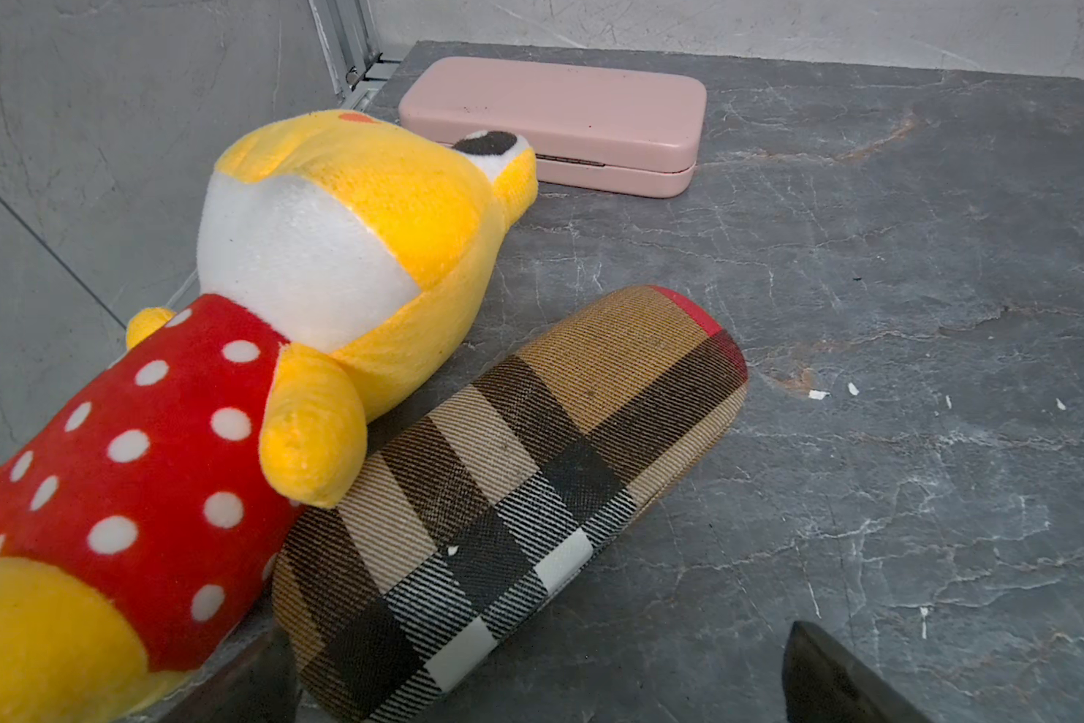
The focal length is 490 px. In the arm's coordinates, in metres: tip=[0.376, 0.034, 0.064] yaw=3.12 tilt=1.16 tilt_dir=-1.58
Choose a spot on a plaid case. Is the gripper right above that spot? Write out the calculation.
Plaid case: at (508, 498)
Where the gripper would land: (545, 705)
Gap right in the image ≈ -0.009 m
Gap up in the image ≈ 0.040 m
Image right, in the arm's axes = (cos(yaw), sin(yaw)) = (cos(3.12), sin(3.12)) = (-1.000, 0.022)
Image up, in the arm's axes = (-sin(yaw), cos(yaw)) = (-0.022, -1.000)
Move = gap right × image right + gap up × image up = -0.009 × (-1.000, 0.022) + 0.040 × (-0.022, -1.000) = (0.008, -0.040) m
Target = tip + move = (0.376, 0.034) + (0.008, -0.040) = (0.384, -0.006) m
Length of the move = √(0.008² + (-0.040)²) = 0.041 m
Lined up (within 0.02 m)? 0.041 ≥ 0.02, so no
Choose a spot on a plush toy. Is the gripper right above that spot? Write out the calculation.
Plush toy: at (181, 420)
Where the gripper would land: (545, 705)
Gap right in the image ≈ -0.084 m
Gap up in the image ≈ 0.045 m
Image right, in the arm's axes = (cos(yaw), sin(yaw)) = (cos(3.12), sin(3.12)) = (-1.000, 0.022)
Image up, in the arm's axes = (-sin(yaw), cos(yaw)) = (-0.022, -1.000)
Move = gap right × image right + gap up × image up = -0.084 × (-1.000, 0.022) + 0.045 × (-0.022, -1.000) = (0.083, -0.047) m
Target = tip + move = (0.376, 0.034) + (0.083, -0.047) = (0.459, -0.013) m
Length of the move = √(0.083² + (-0.047)²) = 0.095 m
Lined up (within 0.02 m)? 0.095 ≥ 0.02, so no
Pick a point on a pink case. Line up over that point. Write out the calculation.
Pink case: at (554, 120)
Where the gripper would land: (545, 705)
Gap right in the image ≈ 0.008 m
Gap up in the image ≈ 0.229 m
Image right, in the arm's axes = (cos(yaw), sin(yaw)) = (cos(3.12), sin(3.12)) = (-1.000, 0.022)
Image up, in the arm's axes = (-sin(yaw), cos(yaw)) = (-0.022, -1.000)
Move = gap right × image right + gap up × image up = 0.008 × (-1.000, 0.022) + 0.229 × (-0.022, -1.000) = (-0.013, -0.229) m
Target = tip + move = (0.376, 0.034) + (-0.013, -0.229) = (0.363, -0.195) m
Length of the move = √((-0.013)² + (-0.229)²) = 0.229 m
Lined up already (within 0.02 m)? 0.229 ≥ 0.02, so no
